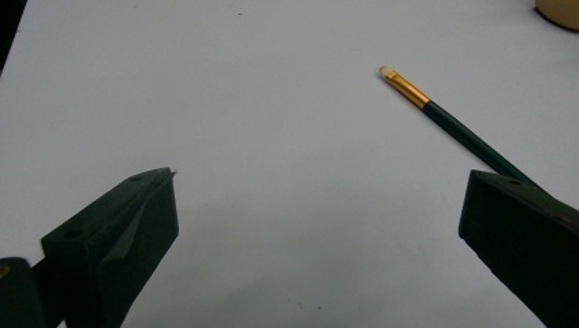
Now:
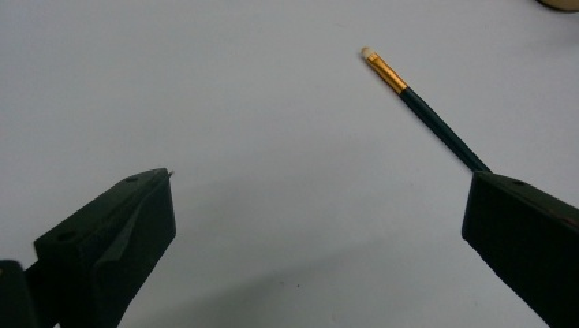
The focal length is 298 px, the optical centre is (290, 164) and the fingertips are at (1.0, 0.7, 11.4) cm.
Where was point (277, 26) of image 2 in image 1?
[293, 51]
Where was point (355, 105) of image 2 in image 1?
[376, 120]
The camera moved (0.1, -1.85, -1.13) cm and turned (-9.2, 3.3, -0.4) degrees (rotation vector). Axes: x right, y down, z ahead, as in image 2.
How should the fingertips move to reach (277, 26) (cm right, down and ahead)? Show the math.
In image 1: (293, 51)
Lens distortion: small
Corrected for the turn = (293, 51) rotated by (9.2, -3.3, 0.4) degrees = (276, -8)
Disparity in y = -8 − 26 = -34 px
Pixels from centre = -8 − 164 = -172 px
Depth = (focal length × move down − pixels from centre × move ahead) ÷ disparity = (298 × (-1.85) − (-172) × (-1.13)) ÷ (-34) = (-551.3 − 194.36) ÷ (-34) = -745.66 ÷ (-34) = 21.9 cm
Right of the camera = (x − centre x) × depth ÷ focal length = (277 − 290) × 21.9 ÷ 298 = -1.0 cm
Down from the camera = (y − centre y) × depth ÷ focal length = (26 − 164) × 21.9 ÷ 298 = -10.1 cm
From the fingertips = (right, down, depth) − fingertips = (-1.0, -10.1, 21.9) − (1.0, 0.7, 11.4) = (-2.0, -10.8, 10.5) cm
Between the fingers? no
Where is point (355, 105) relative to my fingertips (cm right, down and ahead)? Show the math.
In image 1: (376, 120)
Lens distortion: small
Corrected for the turn = (376, 120) rotated by (9.2, -3.3, 0.4) degrees = (361, 71)
Disparity in y = 71 − 105 = -34 px
Pixels from centre = 71 − 164 = -93 px
Depth = (focal length × move down − pixels from centre × move ahead) ÷ disparity = (298 × (-1.85) − (-93) × (-1.13)) ÷ (-34) = (-551.3 − 105.09) ÷ (-34) = -656.39 ÷ (-34) = 19.3 cm
Right of the camera = (x − centre x) × depth ÷ focal length = (355 − 290) × 19.3 ÷ 298 = 4.2 cm
Down from the camera = (y − centre y) × depth ÷ focal length = (105 − 164) × 19.3 ÷ 298 = -3.8 cm
From the fingertips = (right, down, depth) − fingertips = (4.2, -3.8, 19.3) − (1.0, 0.7, 11.4) = (3.2, -4.5, 7.9) cm
Between the fingers? no
